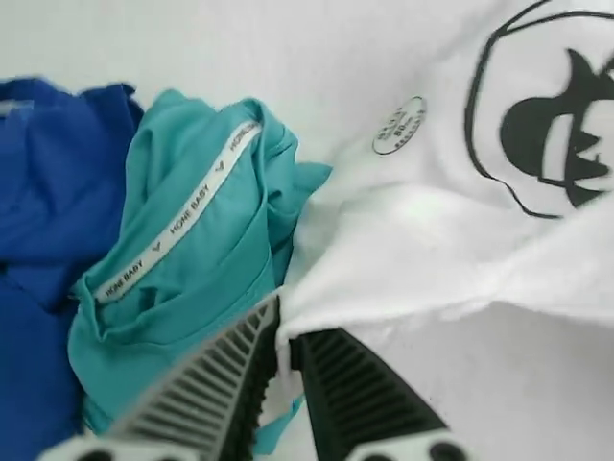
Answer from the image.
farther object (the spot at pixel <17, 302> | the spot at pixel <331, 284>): the spot at pixel <17, 302>
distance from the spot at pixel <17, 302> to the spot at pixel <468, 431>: 247 mm
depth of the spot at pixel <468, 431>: 220 mm
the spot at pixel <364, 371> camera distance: 98 mm
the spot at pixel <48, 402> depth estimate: 241 mm
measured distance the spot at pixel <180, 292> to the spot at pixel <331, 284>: 105 mm
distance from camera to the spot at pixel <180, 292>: 208 mm
